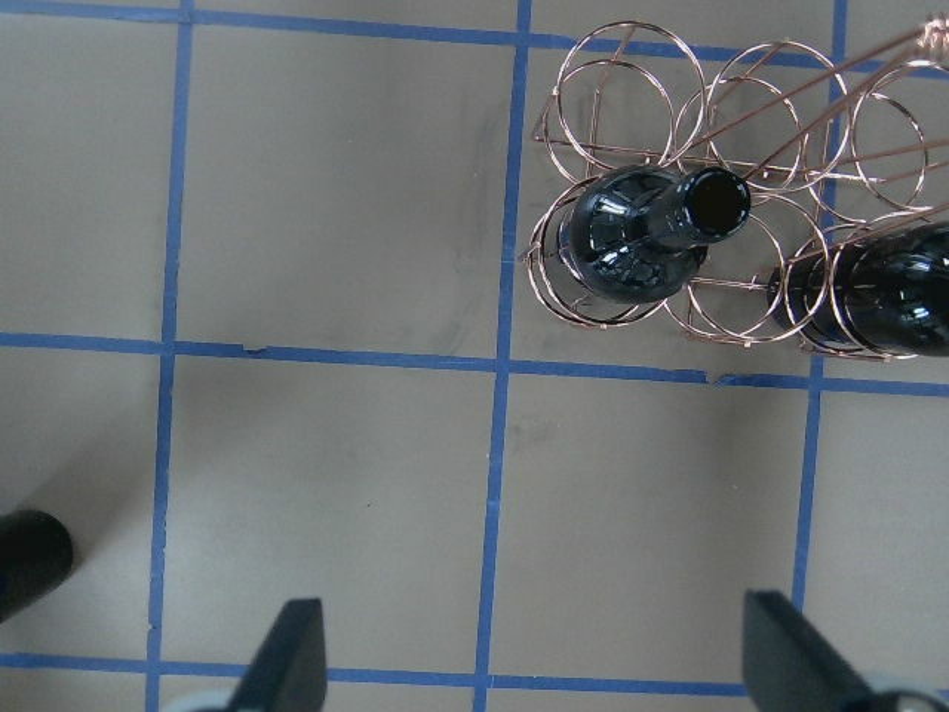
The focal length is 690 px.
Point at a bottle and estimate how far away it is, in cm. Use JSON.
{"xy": [641, 229], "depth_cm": 31.4}
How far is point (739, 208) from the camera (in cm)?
25.7
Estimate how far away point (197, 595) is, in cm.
51.1
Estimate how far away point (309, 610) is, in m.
0.14
